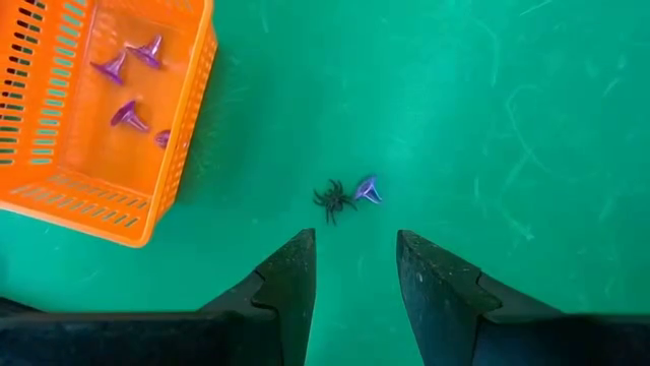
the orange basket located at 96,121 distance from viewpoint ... 234 mm.
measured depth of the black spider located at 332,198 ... 249 mm.
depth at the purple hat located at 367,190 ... 245 mm.
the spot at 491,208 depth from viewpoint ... 254 mm.
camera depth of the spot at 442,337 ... 74 mm.
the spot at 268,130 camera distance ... 243 mm.
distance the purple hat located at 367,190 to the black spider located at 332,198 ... 27 mm.
